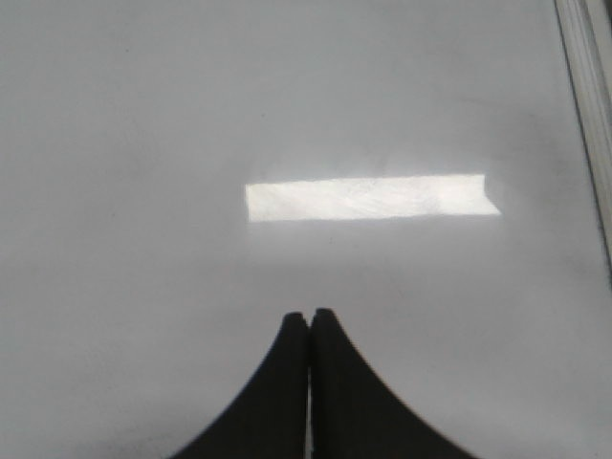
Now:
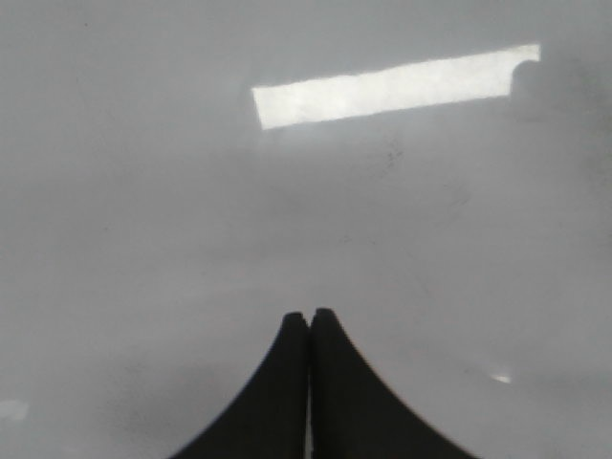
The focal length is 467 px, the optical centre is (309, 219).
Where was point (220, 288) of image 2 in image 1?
[211, 277]
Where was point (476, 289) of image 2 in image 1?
[444, 295]
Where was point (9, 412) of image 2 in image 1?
out of view
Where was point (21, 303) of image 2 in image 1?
[19, 277]
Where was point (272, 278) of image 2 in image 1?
[260, 272]
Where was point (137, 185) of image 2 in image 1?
[149, 181]
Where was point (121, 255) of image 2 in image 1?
[124, 241]
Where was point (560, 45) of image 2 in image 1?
[520, 104]
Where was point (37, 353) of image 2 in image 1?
[25, 325]
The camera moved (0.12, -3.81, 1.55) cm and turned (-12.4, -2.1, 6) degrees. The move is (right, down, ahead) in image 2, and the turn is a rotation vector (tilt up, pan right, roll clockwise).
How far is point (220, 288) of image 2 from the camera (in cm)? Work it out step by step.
Match in image 1: (211, 277)
Lens distortion: small
With the camera's turn undone = (211, 277) rotated by (12.4, 2.1, -6) degrees = (230, 185)
Shift in y = 185 - 288 = -103 px
Pixels from centre = 185 - 219 = -34 px
Depth = (focal length * move down - pixels from centre * move ahead) / shift = (467 * (-3.81) - (-34) * 1.55) / (-103) = (-1779.27 - (-52.7)) / (-103) = -1726.57 / (-103) = 16.8 cm
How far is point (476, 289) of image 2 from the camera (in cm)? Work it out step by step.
Match in image 1: (444, 295)
Lens distortion: small
With the camera's turn undone = (444, 295) rotated by (12.4, 2.1, -6) degrees = (464, 178)
Shift in y = 178 - 289 = -111 px
Pixels from centre = 178 - 219 = -41 px
Depth = (focal length * move down - pixels from centre * move ahead) / shift = (467 * (-3.81) - (-41) * 1.55) / (-111) = (-1779.27 - (-63.55)) / (-111) = -1715.72 / (-111) = 15.5 cm
